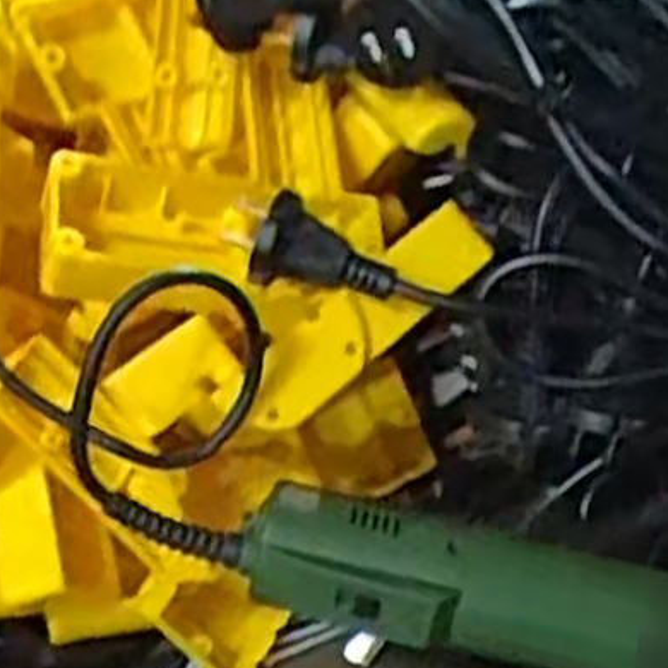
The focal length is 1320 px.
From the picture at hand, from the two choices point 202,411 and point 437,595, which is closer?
point 437,595

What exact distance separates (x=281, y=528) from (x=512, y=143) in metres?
0.16

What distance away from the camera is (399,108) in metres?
0.46

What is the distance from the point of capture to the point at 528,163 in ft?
1.51

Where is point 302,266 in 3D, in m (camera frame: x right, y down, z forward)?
(-0.010, -0.022, 0.436)

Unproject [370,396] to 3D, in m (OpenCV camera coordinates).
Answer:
(0.014, 0.024, 0.505)

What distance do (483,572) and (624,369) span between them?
85 mm

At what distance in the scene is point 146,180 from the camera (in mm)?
450

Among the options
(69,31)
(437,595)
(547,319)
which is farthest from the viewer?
(69,31)

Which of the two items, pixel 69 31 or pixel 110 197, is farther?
pixel 69 31

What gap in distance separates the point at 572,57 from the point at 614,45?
1.4 cm

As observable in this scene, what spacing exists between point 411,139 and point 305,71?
1.71 inches

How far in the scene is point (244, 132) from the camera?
1.581 ft

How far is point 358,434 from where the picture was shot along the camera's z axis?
20.03 inches

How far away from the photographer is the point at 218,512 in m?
0.48

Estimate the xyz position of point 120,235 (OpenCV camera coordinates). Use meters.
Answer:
(-0.072, -0.033, 0.450)

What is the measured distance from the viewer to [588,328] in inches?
17.12

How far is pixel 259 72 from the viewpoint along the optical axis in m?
0.49

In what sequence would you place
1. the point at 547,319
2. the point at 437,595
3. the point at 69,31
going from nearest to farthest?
1. the point at 437,595
2. the point at 547,319
3. the point at 69,31

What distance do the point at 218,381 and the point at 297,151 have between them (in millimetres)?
92

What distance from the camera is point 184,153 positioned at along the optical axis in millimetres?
489

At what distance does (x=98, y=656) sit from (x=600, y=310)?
0.744 ft
